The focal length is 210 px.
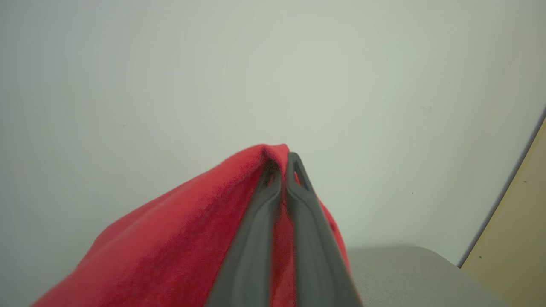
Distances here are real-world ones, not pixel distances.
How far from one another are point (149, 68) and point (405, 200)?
31.60 inches

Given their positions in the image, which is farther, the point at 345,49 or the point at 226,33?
the point at 345,49

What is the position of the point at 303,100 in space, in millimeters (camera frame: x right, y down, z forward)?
(64, -109, 457)

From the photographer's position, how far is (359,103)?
1.663 ft

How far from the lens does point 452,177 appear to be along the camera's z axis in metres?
0.75

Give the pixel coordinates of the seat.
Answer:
[405,273]

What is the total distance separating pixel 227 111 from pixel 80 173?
288 millimetres

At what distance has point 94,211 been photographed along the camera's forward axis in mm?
406

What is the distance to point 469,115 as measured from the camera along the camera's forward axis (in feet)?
2.16

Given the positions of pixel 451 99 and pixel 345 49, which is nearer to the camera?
pixel 345 49

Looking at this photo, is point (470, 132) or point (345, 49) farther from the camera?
point (470, 132)

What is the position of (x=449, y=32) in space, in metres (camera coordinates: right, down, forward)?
(0.437, -0.295, 0.507)

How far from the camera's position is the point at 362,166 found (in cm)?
59.1

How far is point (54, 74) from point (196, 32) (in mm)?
226

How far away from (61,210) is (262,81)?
18.02 inches

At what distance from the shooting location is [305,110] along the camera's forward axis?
1.534 feet

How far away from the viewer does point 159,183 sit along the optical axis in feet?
1.41

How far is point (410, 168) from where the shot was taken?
66.2 cm
